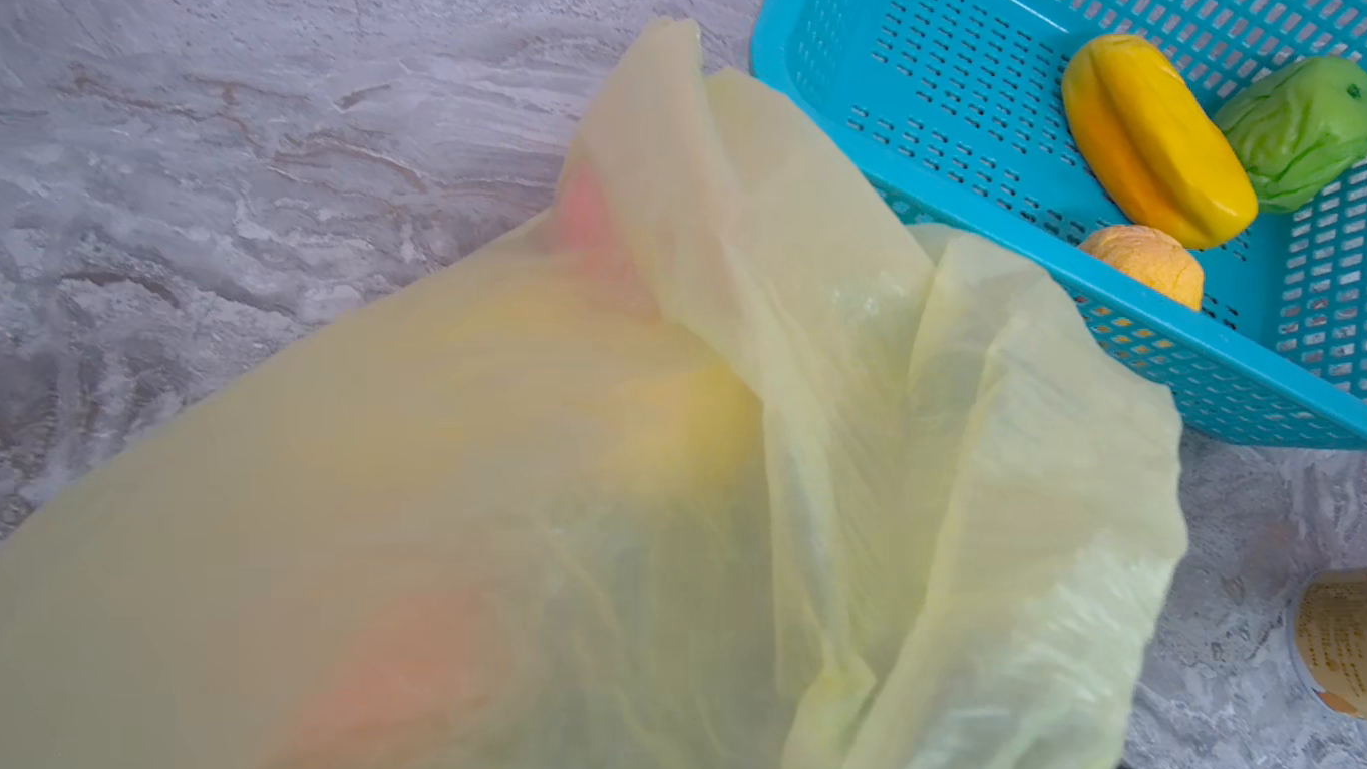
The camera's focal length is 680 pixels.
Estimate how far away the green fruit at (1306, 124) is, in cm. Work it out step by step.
True size: about 6.2 cm
Edges: (1277, 71), (1335, 178)
Size in pixels = sqrt((1335 - 1277)^2 + (178 - 71)^2) = 122 px
Distance from the camera = focal length * true size / size in pixels = 680 * 6.2 / 122 = 34.6 cm
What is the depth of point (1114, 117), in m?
0.363
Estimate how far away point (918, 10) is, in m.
0.383
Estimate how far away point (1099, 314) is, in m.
0.272
